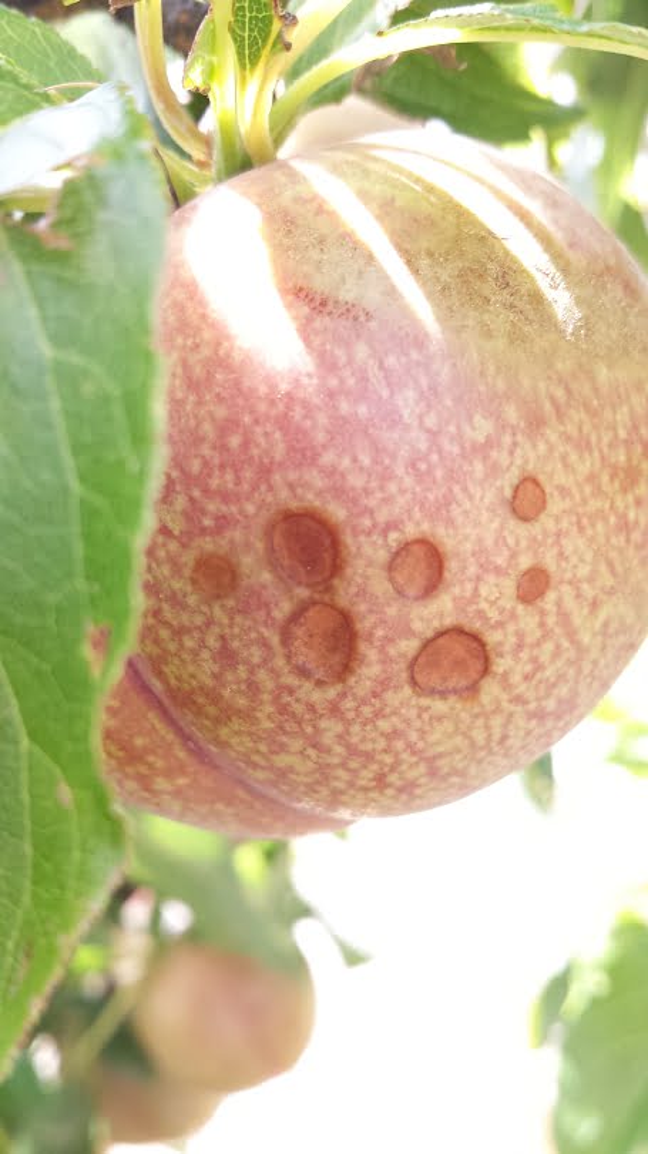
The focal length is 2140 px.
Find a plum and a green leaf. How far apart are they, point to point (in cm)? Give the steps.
Plum: at (222, 1017), depth ≈ 52.3 cm
Green leaf: at (467, 96), depth ≈ 32.3 cm
Difference across the image ≈ 18.6 cm
Depth difference = 52.3 - 32.3 = 20.0 cm
Straight-line distance = sqrt(difference across the image^2 + depth difference^2) = sqrt(18.6^2 + 20.0^2) = 27.3 cm
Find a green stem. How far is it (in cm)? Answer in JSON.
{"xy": [100, 1032], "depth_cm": 55.5}
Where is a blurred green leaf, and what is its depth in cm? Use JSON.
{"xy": [222, 886], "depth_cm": 48.9}
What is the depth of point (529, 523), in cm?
25.8
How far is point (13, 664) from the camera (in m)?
0.232
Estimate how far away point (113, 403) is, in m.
0.222
